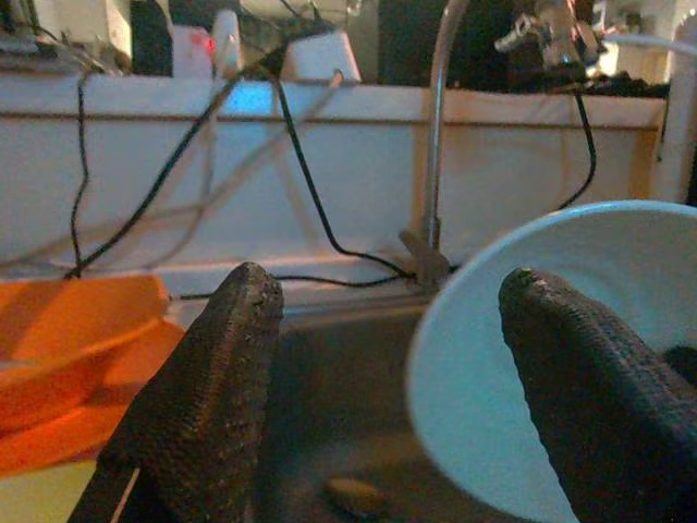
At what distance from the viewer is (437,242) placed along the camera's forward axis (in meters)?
0.543

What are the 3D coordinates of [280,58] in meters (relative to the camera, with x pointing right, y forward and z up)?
(-0.071, 0.476, 0.228)

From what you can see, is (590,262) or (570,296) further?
(590,262)

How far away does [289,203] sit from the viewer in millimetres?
538

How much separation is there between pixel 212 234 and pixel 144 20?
0.263 metres

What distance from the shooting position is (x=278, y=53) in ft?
1.567

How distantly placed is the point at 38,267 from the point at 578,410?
1.757 ft

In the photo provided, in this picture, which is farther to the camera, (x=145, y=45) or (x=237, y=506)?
(x=145, y=45)

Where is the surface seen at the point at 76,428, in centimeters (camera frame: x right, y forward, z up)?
(-17.2, 27.9, -10.5)

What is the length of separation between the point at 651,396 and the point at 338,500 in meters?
0.463

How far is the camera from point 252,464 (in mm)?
73

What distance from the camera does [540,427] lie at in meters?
0.082

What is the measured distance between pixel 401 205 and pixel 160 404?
1.739 ft

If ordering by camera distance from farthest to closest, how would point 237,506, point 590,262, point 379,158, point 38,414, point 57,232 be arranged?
1. point 379,158
2. point 57,232
3. point 38,414
4. point 590,262
5. point 237,506

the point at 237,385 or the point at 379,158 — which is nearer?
the point at 237,385

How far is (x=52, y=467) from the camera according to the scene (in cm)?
22.2

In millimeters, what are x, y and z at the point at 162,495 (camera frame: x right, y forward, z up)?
(-23, 55, -29)

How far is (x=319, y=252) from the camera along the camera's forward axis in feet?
1.854

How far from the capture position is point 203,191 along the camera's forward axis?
1.662ft

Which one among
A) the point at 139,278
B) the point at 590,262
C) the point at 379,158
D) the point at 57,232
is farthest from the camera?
the point at 379,158

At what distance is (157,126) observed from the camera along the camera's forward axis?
0.465 m

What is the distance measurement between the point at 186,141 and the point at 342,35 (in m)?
0.206
